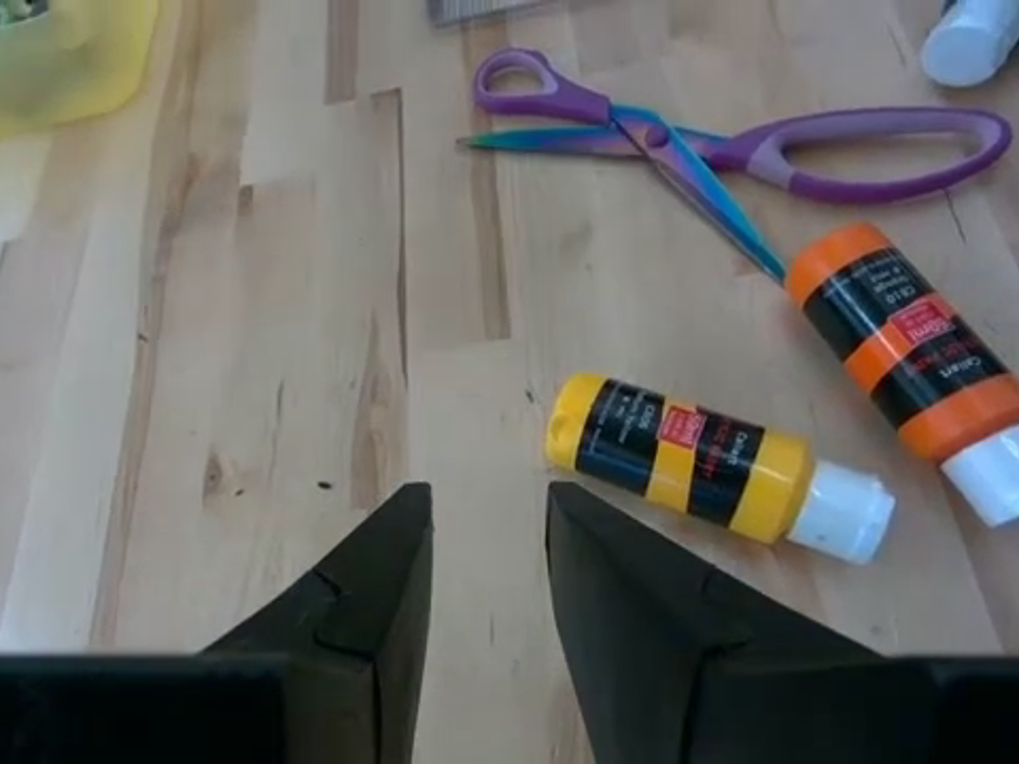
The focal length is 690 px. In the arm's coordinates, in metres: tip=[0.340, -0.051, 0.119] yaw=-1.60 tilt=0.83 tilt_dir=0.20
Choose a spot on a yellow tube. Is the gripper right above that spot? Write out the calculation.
Yellow tube: pixel (735, 474)
Spot straight below the gripper: (560, 617)
Error right in the image ≈ 0.056 m
Error up in the image ≈ 0.035 m
Image right, in the arm's axes = (cos(yaw), sin(yaw)) = (cos(-1.60), sin(-1.60)) = (-0.029, -1.000)
Image up, in the arm's axes = (-sin(yaw), cos(yaw)) = (1.000, -0.029)
Move = error right * image right + error up * image up = 0.056 * (-0.029, -1.000) + 0.035 * (1.000, -0.029) = (0.033, -0.057) m
Target = tip + move = (0.340, -0.051) + (0.033, -0.057) = (0.373, -0.108) m
Length of the move = sqrt(0.033^2 + (-0.057)^2) = 0.066 m
Lined up (within 0.02 m)? 0.066 >= 0.02, so no
